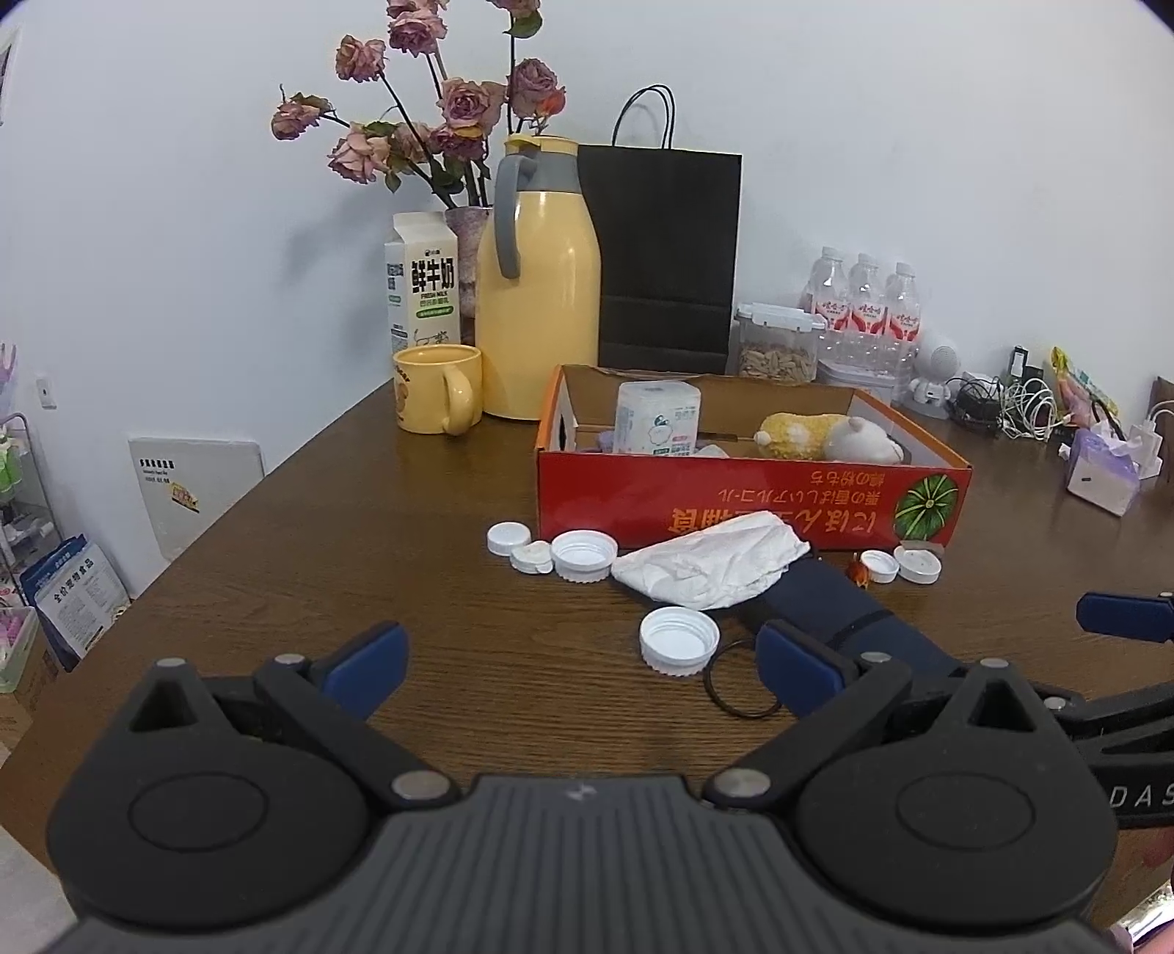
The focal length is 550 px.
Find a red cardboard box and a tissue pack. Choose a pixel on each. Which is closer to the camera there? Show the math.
Red cardboard box: pixel (734, 507), depth ≈ 35.5 cm
Tissue pack: pixel (659, 419), depth ≈ 41.6 cm
Compare the depths: 35.5 < 41.6
Closer: red cardboard box
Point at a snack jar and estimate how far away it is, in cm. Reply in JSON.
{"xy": [778, 346], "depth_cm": 66.0}
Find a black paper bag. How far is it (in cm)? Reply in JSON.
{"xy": [665, 257], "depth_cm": 64.5}
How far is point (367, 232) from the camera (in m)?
0.753
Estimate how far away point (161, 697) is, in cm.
7.0
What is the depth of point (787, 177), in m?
0.670
